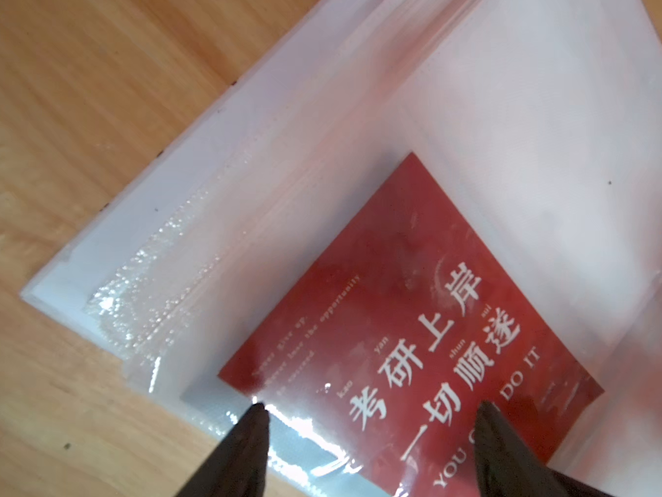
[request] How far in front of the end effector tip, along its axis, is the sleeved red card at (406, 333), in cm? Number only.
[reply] 3.9
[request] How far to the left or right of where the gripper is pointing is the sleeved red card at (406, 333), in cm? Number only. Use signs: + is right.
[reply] +1.6
